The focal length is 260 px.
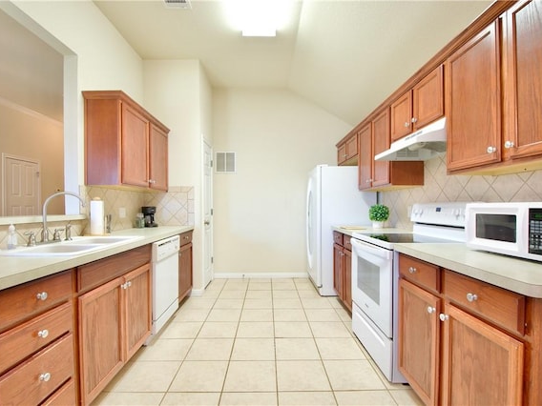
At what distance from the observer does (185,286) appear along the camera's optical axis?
115 inches

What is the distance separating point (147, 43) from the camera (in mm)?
2879

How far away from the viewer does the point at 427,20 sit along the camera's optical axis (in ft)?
6.00

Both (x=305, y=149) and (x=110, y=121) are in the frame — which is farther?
(x=305, y=149)

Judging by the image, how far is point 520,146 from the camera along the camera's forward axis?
3.79 ft

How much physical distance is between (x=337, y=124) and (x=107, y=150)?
10.4ft

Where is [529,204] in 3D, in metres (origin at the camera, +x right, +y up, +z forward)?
(1.03, -0.01, 1.04)

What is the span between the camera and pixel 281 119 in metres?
4.01

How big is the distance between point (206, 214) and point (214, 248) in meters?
0.67

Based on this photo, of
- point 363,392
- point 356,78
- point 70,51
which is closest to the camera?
point 363,392

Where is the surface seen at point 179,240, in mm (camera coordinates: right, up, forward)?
(-967, -400, 2708)

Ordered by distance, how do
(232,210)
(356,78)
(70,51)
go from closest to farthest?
(70,51), (356,78), (232,210)

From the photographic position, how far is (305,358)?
191cm

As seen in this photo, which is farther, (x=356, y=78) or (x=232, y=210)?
(x=232, y=210)

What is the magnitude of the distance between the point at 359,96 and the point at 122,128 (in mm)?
2626

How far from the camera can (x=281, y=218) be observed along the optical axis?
13.1 feet

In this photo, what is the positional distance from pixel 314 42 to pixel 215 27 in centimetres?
104

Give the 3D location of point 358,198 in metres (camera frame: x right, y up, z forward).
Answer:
(1.07, 0.05, 3.17)

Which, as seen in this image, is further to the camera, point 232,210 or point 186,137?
point 232,210

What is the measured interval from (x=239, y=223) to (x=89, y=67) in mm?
2569

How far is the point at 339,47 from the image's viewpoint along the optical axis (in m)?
2.57

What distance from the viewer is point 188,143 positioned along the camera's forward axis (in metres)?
3.22

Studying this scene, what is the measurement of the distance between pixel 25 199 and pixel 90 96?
116 inches
